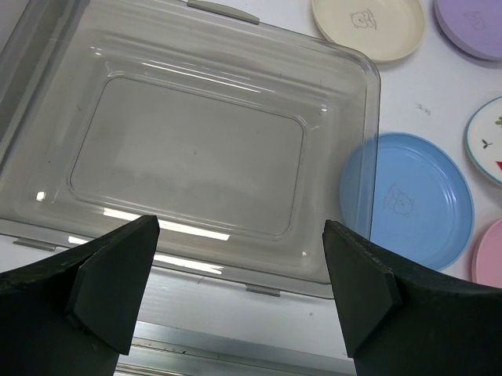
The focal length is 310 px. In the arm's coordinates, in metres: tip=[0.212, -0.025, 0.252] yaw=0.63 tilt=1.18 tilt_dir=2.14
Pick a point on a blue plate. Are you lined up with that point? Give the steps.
Blue plate: pixel (422, 204)
Going straight down, the gripper lands at: (214, 260)
Error right in the image ≈ 0.293 m
Error up in the image ≈ 0.085 m
Image right, in the arm's axes = (cos(yaw), sin(yaw)) = (cos(0.63), sin(0.63)) = (0.808, 0.589)
Image up, in the arm's axes = (-sin(yaw), cos(yaw)) = (-0.589, 0.808)
Move = error right × image right + error up × image up = 0.293 × (0.808, 0.589) + 0.085 × (-0.589, 0.808) = (0.187, 0.241) m
New position = tip + move = (0.212, -0.025) + (0.187, 0.241) = (0.399, 0.216) m
Length of the move = √(0.187² + 0.241²) = 0.305 m
Lined up (within 0.02 m)? 0.305 ≥ 0.02, so no
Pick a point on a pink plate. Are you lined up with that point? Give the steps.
Pink plate: pixel (487, 262)
Going straight down, the gripper lands at: (214, 260)
Error right in the image ≈ 0.382 m
Error up in the image ≈ 0.004 m
Image right, in the arm's axes = (cos(yaw), sin(yaw)) = (cos(0.63), sin(0.63)) = (0.808, 0.589)
Image up, in the arm's axes = (-sin(yaw), cos(yaw)) = (-0.589, 0.808)
Move = error right × image right + error up × image up = 0.382 × (0.808, 0.589) + 0.004 × (-0.589, 0.808) = (0.306, 0.228) m
New position = tip + move = (0.212, -0.025) + (0.306, 0.228) = (0.518, 0.203) m
Length of the move = √(0.306² + 0.228²) = 0.382 m
Lined up (within 0.02 m)? 0.382 ≥ 0.02, so no
